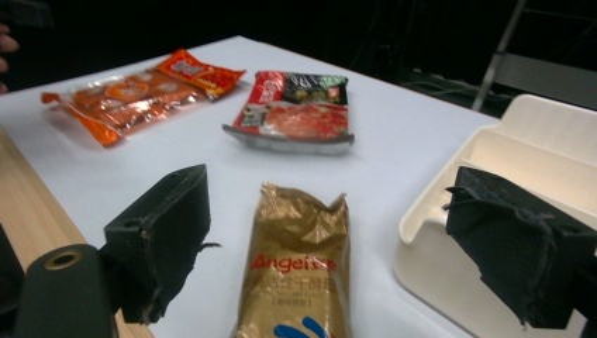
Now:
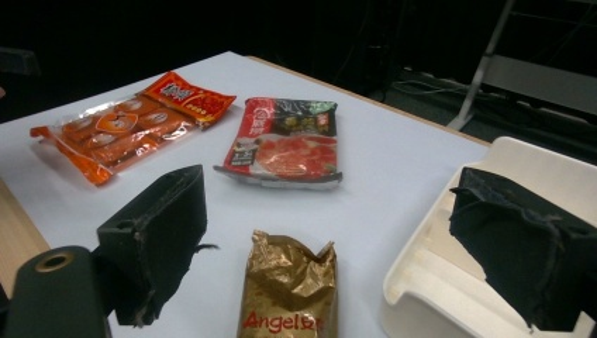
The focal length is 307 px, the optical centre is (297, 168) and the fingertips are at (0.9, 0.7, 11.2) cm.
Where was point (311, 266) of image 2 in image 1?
[322, 215]
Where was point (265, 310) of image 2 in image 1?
[273, 252]
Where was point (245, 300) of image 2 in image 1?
[253, 246]
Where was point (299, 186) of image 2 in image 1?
[309, 149]
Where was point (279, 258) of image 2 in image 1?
[288, 210]
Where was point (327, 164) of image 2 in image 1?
[338, 127]
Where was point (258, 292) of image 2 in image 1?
[266, 237]
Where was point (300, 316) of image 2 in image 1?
[310, 257]
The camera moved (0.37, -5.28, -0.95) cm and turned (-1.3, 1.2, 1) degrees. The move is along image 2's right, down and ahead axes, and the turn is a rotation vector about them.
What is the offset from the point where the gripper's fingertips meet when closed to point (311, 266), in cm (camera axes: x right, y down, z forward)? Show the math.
In image 1: (322, 215)
Lens distortion: small
Without the rotation = (322, 215) rotated by (1.3, -1.2, -1) degrees = (316, 207)
Parallax in y = 207 − 266 = -59 px
Pixels from centre = 207 − 168 = 39 px
Depth = (focal length × move down − pixels from centre × move ahead) ÷ parallax = (307 × (-5.28) − 39 × (-0.95)) ÷ (-59) = (-1620.96 − (-37.05)) ÷ (-59) = -1583.91 ÷ (-59) = 26.8 cm
Right of the camera = (x − centre x) × depth ÷ focal length = (311 − 297) × 26.8 ÷ 307 = 1.2 cm
Down from the camera = (y − centre y) × depth ÷ focal length = (266 − 168) × 26.8 ÷ 307 = 8.6 cm
From the fingertips = (right, down, depth) − fingertips = (1.2, 8.6, 26.8) − (0.9, 0.7, 11.2) = (0.3, 7.9, 15.6) cm
Between the fingers? no
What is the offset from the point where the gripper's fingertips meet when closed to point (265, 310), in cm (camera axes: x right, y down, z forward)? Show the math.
In image 1: (273, 252)
Lens distortion: small
Without the rotation = (273, 252) rotated by (1.3, -1.2, -1) degrees = (268, 245)
Parallax in y = 245 − 310 = -65 px
Pixels from centre = 245 − 168 = 77 px
Depth = (focal length × move down − pixels from centre × move ahead) ÷ parallax = (307 × (-5.28) − 77 × (-0.95)) ÷ (-65) = (-1620.96 − (-73.15)) ÷ (-65) = -1547.81 ÷ (-65) = 23.8 cm
Right of the camera = (x − centre x) × depth ÷ focal length = (265 − 297) × 23.8 ÷ 307 = -2.5 cm
Down from the camera = (y − centre y) × depth ÷ focal length = (310 − 168) × 23.8 ÷ 307 = 11.0 cm
From the fingertips = (right, down, depth) − fingertips = (-2.5, 11.0, 23.8) − (0.9, 0.7, 11.2) = (-3.4, 10.3, 12.6) cm
Between the fingers? no
